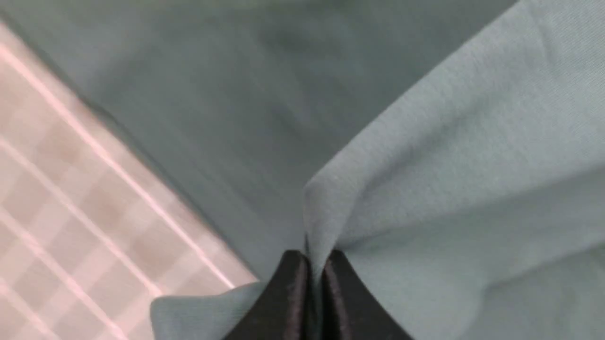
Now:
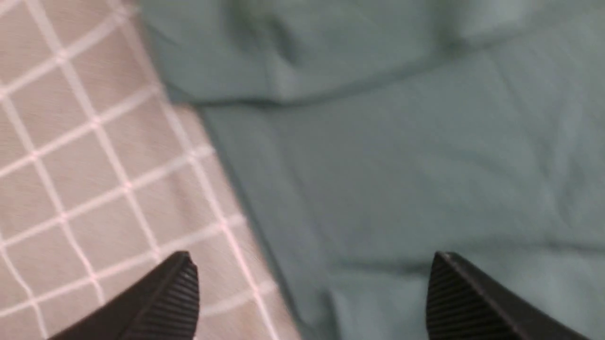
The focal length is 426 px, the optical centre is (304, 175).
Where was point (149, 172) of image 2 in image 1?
out of view
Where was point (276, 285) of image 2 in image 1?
[73, 93]
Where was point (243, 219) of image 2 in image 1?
[22, 42]
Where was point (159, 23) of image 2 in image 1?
out of view
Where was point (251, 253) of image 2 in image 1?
[42, 72]
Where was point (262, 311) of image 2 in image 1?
[72, 122]
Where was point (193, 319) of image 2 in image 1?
on the gripper
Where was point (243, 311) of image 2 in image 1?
[57, 128]
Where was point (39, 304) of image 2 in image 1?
out of view
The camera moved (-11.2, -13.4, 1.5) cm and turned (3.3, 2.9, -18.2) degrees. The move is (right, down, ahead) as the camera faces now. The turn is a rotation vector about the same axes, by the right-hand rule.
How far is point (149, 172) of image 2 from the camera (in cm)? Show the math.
In image 1: out of view, so can't triangulate
Estimated depth ≈ 23.6 cm
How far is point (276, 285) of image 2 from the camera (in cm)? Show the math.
In image 1: (73, 93)
Lens distortion: small
Corrected for the turn = (73, 93) rotated by (-3.3, -2.9, 18.2) degrees = (82, 44)
Shift in y = 44 − 285 = -241 px
Pixels from centre = 44 − 175 = -131 px
Depth = (focal length × move down − pixels from centre × move ahead) ÷ shift = (426 × (-13.4) − (-131) × 1.5) ÷ (-241) = (-5708.4 − (-196.5)) ÷ (-241) = -5511.9 ÷ (-241) = 22.9 cm
